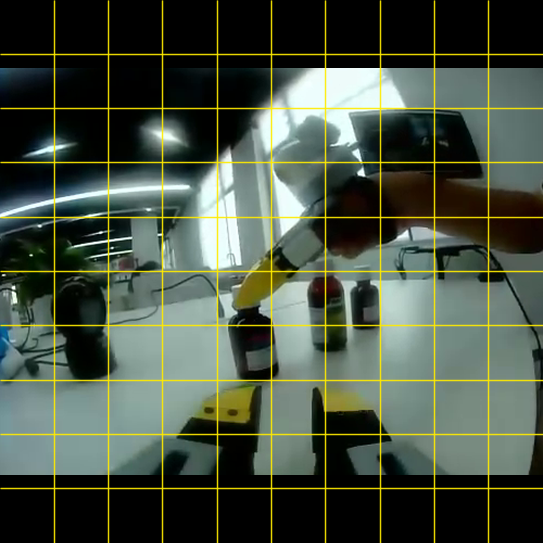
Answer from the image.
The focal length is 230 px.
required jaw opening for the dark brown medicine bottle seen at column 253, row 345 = 4.2 cm
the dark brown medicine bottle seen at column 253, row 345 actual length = 7.3 cm
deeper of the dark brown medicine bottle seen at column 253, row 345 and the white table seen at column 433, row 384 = the dark brown medicine bottle
